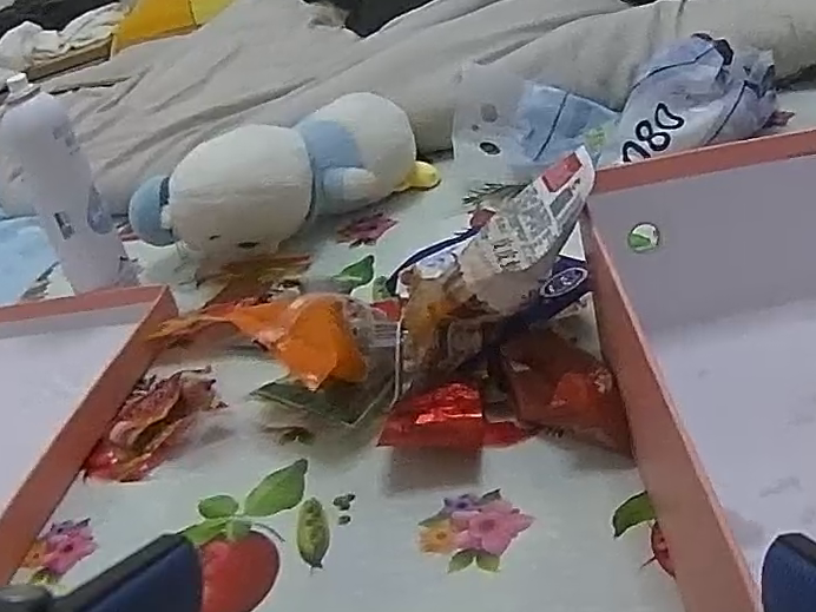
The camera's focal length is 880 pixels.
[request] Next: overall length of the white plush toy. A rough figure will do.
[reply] Roughly 265 mm at its longest.
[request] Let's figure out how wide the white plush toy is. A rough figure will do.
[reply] 101 mm, roughly.
